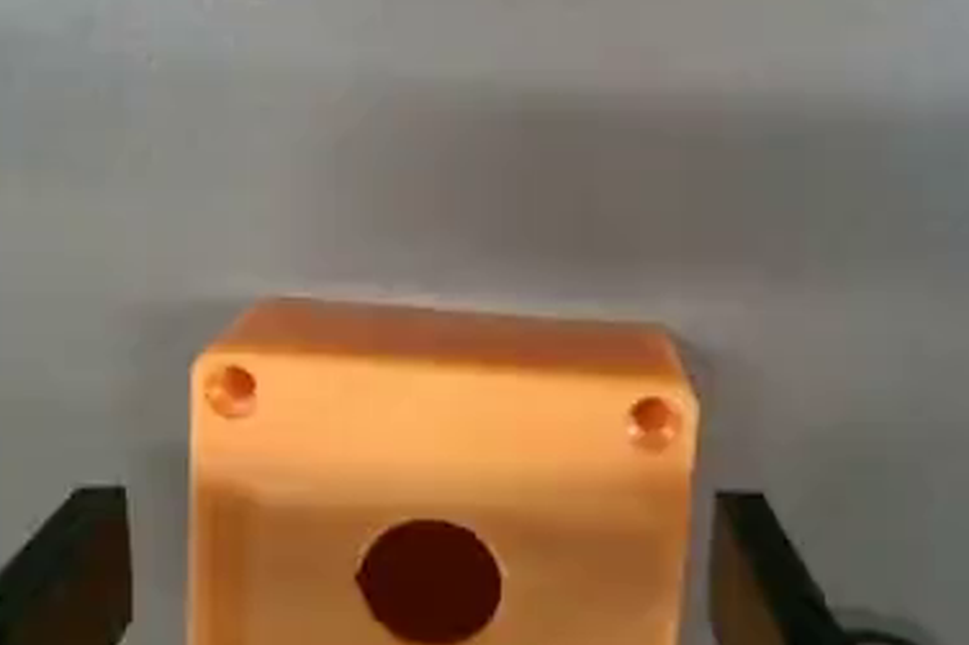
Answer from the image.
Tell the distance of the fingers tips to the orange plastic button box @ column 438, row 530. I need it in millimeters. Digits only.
4

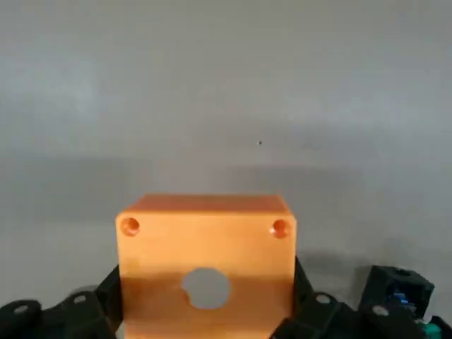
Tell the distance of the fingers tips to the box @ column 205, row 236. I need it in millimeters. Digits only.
48

